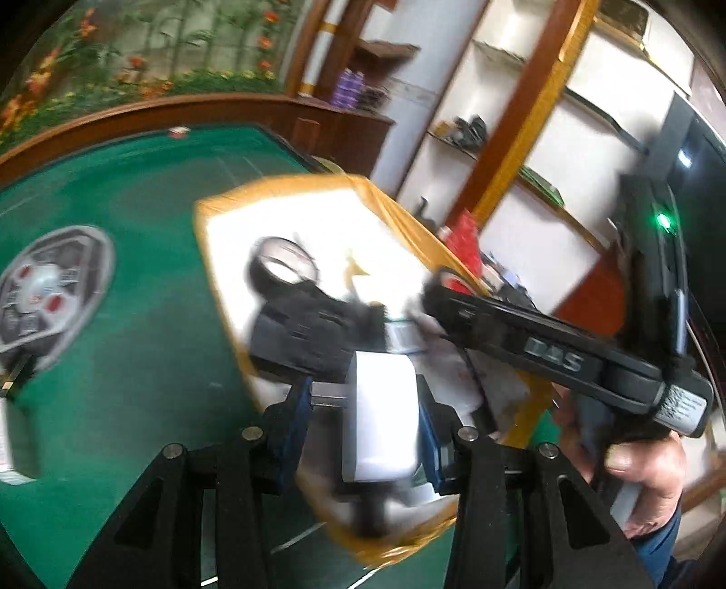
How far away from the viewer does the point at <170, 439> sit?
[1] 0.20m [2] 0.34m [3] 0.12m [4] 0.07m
3
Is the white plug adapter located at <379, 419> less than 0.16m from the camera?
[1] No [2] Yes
2
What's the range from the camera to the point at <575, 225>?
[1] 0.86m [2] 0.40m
1
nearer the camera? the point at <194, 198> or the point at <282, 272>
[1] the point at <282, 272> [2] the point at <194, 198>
1
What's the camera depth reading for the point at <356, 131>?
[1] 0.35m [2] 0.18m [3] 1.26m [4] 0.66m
3
